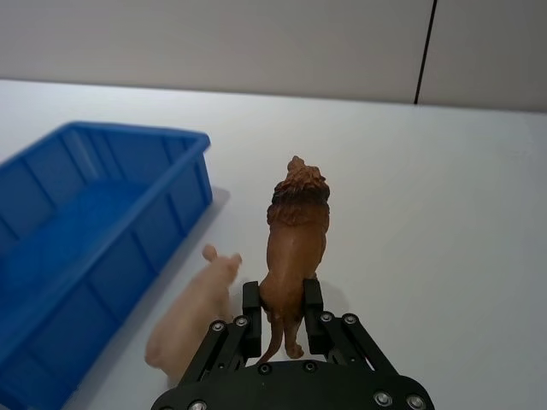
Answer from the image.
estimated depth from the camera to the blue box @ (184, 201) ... 301mm.
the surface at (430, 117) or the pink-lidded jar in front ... Can't see any pink-lidded jar.
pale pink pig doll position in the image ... (192, 316)
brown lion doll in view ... 1.
